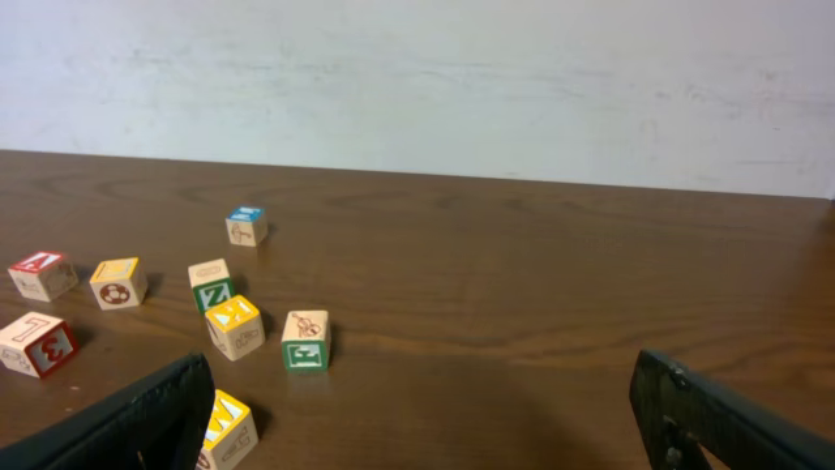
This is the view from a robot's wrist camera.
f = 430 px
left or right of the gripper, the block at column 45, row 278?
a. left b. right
a
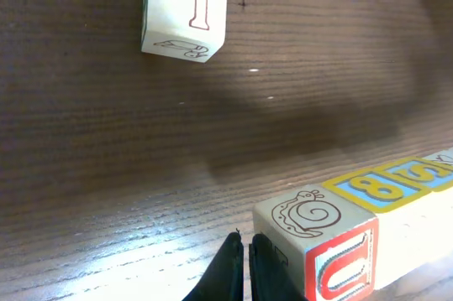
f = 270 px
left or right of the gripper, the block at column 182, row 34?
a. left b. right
a
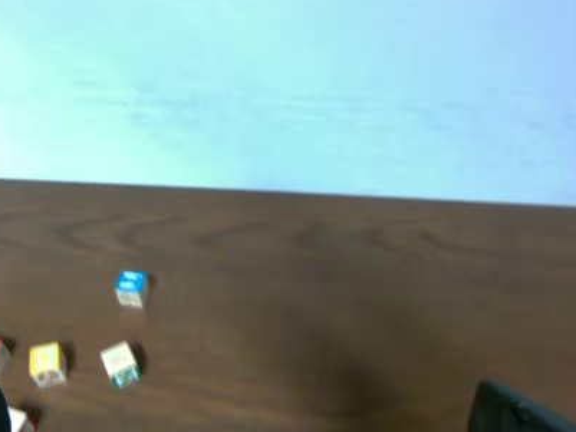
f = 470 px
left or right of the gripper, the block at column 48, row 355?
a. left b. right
a
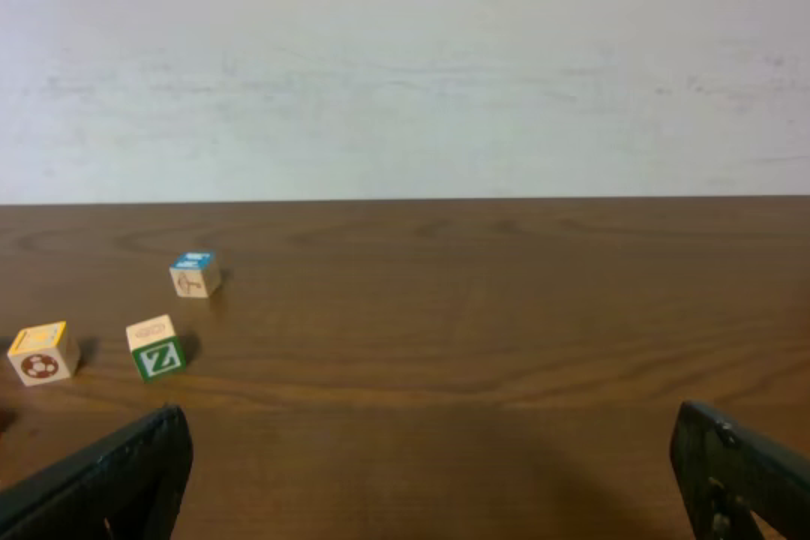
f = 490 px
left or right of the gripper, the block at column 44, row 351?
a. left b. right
a
